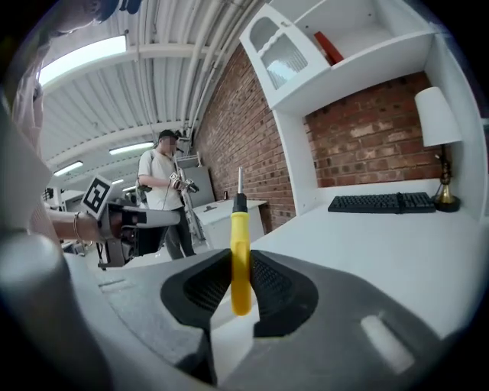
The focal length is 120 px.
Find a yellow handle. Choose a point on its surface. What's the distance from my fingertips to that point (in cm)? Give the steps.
Where the fingertips would meet: at (234, 248), depth: about 10.7 cm
Yellow handle: at (239, 251), depth: about 10.7 cm
Forward = object depth - fingertip depth = 10.7 - 10.7 = 0.0 cm
Right of the fingertips: about 0.5 cm
Down from the fingertips: about 0.4 cm
Total distance = sqrt(forward^2 + right^2 + down^2) = sqrt(0.0^2 + 0.5^2 + 0.4^2) = 0.6 cm
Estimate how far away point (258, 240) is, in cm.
38.7
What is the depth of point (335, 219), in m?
0.359
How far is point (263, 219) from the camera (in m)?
1.250
